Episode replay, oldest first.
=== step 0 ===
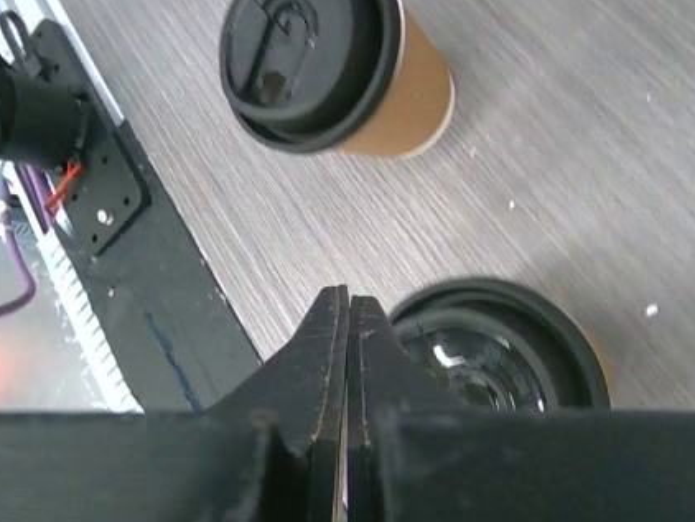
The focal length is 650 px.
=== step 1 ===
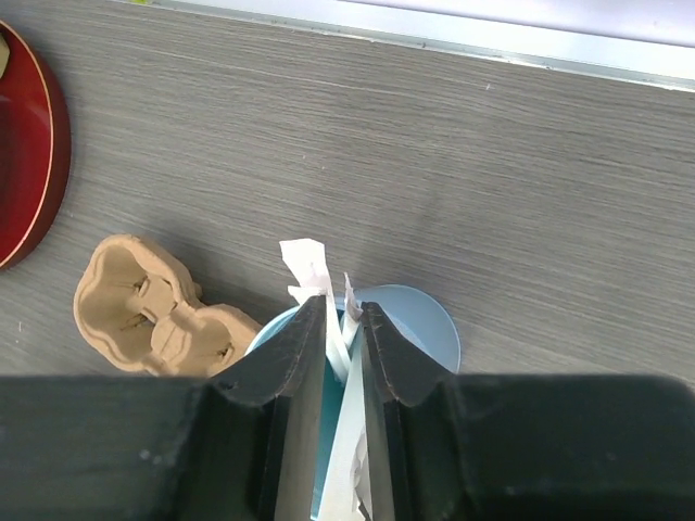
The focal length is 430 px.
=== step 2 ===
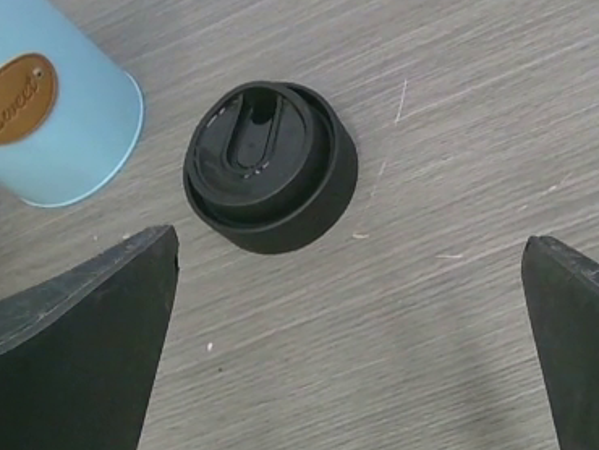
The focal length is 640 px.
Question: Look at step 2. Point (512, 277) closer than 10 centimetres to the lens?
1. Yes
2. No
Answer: 2. No

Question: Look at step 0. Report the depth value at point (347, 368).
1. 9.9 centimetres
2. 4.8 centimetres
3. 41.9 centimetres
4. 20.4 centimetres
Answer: 1. 9.9 centimetres

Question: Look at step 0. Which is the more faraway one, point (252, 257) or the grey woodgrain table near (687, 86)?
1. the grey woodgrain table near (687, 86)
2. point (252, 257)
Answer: 2. point (252, 257)

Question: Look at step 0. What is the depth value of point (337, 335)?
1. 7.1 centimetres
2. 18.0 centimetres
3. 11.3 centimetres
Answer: 3. 11.3 centimetres

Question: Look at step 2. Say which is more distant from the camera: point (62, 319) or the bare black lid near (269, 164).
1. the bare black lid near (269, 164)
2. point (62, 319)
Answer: 1. the bare black lid near (269, 164)

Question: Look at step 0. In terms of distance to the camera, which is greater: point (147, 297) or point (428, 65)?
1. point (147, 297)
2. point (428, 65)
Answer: 1. point (147, 297)

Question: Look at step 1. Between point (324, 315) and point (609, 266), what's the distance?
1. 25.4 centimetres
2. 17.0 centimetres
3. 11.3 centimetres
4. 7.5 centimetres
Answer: 1. 25.4 centimetres

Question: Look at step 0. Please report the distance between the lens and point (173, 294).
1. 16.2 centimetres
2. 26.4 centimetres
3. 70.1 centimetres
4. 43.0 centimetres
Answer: 4. 43.0 centimetres

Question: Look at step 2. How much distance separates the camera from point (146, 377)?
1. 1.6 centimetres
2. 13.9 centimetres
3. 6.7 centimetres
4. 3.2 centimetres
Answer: 2. 13.9 centimetres

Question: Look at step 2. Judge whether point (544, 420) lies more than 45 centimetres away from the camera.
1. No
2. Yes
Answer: 1. No

